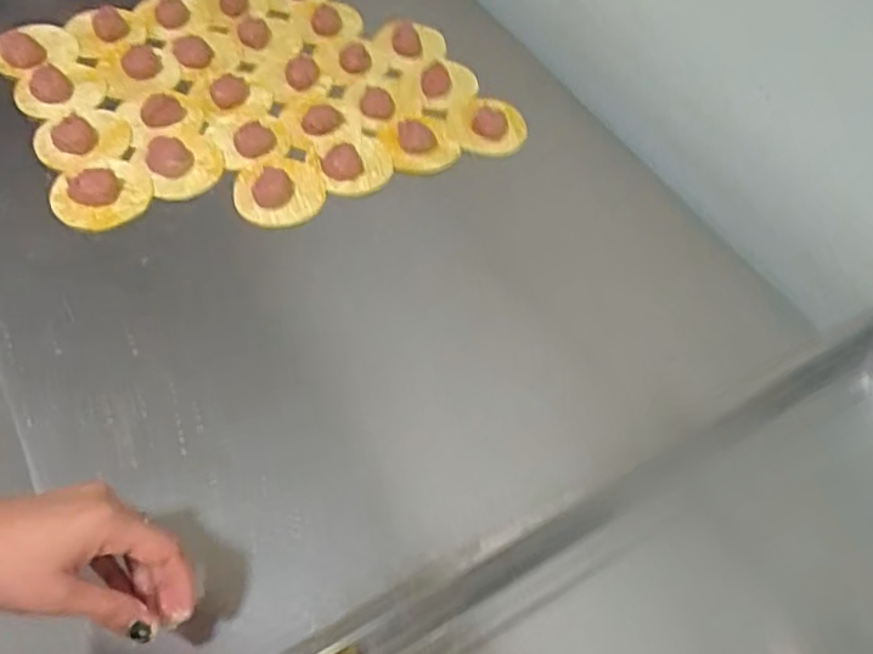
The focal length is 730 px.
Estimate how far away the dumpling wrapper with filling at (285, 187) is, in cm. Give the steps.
Opposite edges: (232, 193), (326, 192)
Physical size ≈ 8.8 cm
Apparent size = √((326 - 232)² + (193 - 192)²) = 94 px
Depth = focal length × physical size / apparent size = 730 × 8.8 / 94 = 68.3 cm
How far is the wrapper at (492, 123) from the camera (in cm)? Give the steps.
Opposite edges: (448, 127), (526, 127)
Physical size ≈ 8.1 cm
Apparent size = 526 - 448 = 78 px
Depth = focal length × physical size / apparent size = 730 × 8.1 / 78 = 75.8 cm
